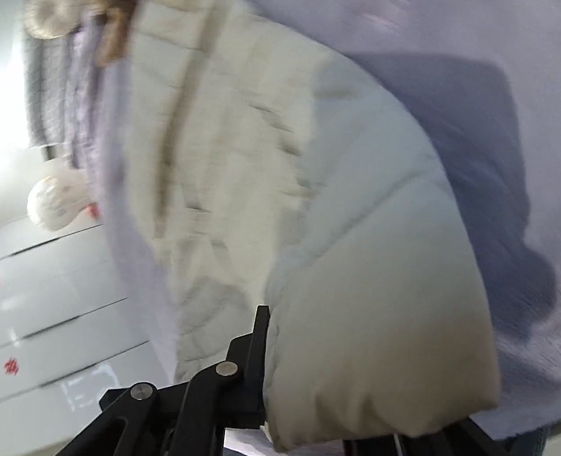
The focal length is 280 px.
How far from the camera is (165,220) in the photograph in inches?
13.33

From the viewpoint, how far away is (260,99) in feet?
0.512

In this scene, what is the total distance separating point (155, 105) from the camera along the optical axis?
0.252 m

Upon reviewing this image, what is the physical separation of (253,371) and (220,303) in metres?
0.189

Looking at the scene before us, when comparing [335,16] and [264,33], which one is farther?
[264,33]

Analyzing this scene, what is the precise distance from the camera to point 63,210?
1.606 meters

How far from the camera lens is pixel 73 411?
1.062 metres

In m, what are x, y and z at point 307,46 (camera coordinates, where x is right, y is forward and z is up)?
(0.015, 0.129, 0.101)

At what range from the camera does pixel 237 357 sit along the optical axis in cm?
8.8

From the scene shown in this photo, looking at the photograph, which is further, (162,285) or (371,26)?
(162,285)

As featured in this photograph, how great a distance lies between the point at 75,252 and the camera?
68.82 inches

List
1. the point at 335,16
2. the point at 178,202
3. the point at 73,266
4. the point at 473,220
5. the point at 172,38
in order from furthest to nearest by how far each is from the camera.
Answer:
the point at 73,266 → the point at 178,202 → the point at 172,38 → the point at 335,16 → the point at 473,220

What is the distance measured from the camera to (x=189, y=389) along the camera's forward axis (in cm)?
6.7

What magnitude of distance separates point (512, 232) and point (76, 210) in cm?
231.7

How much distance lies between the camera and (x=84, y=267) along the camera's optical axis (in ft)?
5.651

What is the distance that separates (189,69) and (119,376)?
6.173 ft

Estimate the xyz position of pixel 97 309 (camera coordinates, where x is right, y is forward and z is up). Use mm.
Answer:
(-1305, 1592, -562)

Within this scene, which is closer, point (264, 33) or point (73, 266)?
point (264, 33)

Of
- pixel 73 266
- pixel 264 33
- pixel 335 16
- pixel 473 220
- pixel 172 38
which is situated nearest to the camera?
pixel 473 220

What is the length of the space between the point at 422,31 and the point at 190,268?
305mm

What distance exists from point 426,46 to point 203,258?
0.839 ft

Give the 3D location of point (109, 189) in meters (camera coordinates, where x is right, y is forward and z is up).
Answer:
(-0.561, 0.779, 0.133)

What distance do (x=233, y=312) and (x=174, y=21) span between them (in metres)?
0.294
